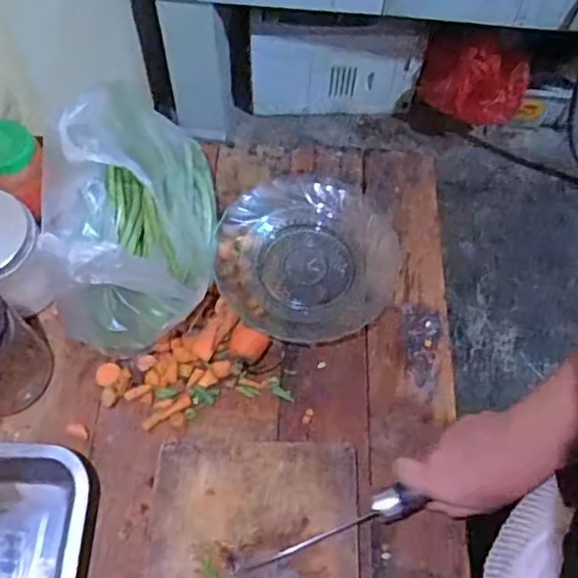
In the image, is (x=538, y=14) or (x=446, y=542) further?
(x=538, y=14)

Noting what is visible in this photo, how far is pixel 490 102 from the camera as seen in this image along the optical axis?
160.2cm

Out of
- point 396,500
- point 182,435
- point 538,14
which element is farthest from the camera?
point 538,14

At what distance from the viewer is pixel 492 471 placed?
1.521 ft

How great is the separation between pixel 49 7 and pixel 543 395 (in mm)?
1505

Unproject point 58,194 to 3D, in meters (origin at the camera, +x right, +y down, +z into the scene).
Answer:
(-0.225, -0.093, 0.610)

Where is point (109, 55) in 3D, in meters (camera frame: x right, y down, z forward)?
(-0.470, -0.614, 1.615)

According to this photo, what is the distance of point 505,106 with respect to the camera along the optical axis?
5.267 ft

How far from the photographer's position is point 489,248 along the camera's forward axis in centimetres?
155.6

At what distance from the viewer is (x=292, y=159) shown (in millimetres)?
737

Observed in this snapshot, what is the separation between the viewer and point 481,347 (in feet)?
4.630

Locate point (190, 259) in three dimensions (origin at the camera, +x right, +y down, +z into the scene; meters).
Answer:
(-0.094, -0.029, 0.597)

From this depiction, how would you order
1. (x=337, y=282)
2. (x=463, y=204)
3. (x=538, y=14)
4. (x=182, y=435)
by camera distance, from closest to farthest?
(x=182, y=435) < (x=337, y=282) < (x=538, y=14) < (x=463, y=204)

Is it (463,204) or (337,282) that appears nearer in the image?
(337,282)

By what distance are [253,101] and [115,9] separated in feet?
1.339

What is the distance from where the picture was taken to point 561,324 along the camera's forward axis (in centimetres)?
145.7

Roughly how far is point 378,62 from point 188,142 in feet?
3.466

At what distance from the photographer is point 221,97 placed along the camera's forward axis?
1.614m

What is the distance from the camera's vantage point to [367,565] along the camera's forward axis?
0.535 m

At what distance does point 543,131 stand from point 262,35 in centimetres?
84.1

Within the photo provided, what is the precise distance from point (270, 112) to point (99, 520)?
1.336 metres

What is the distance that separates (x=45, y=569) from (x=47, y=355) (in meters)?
0.190

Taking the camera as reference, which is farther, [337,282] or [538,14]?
[538,14]
